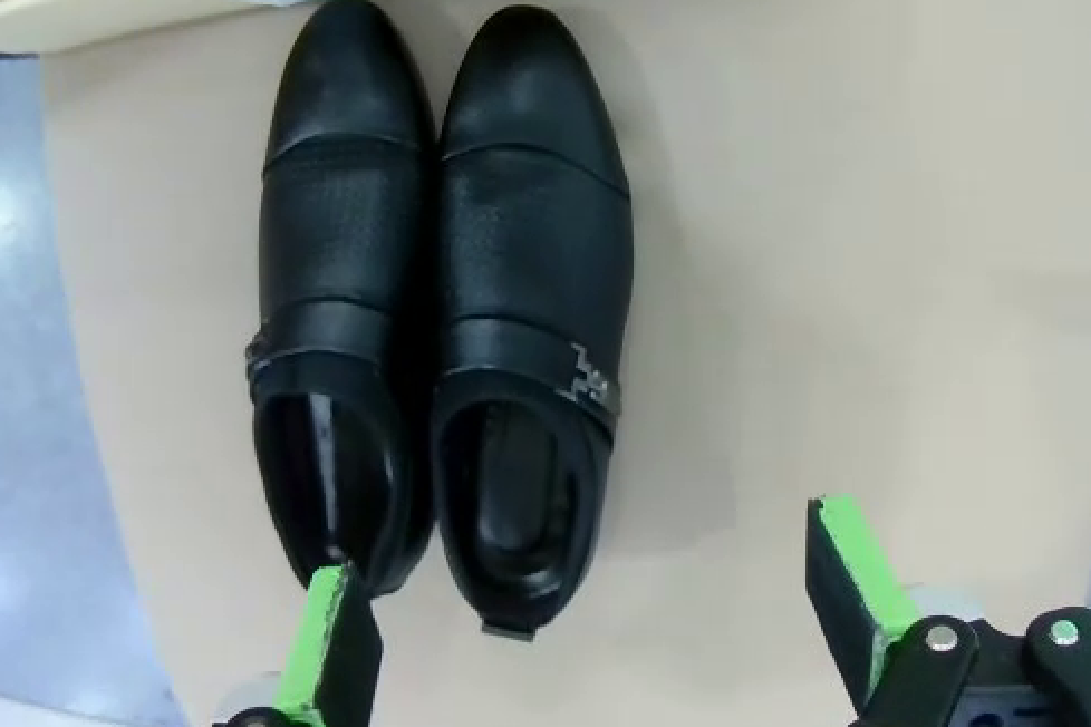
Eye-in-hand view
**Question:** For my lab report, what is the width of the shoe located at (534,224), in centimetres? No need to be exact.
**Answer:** 8 centimetres

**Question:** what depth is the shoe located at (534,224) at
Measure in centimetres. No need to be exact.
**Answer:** 34 centimetres

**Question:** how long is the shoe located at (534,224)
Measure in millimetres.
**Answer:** 277 millimetres

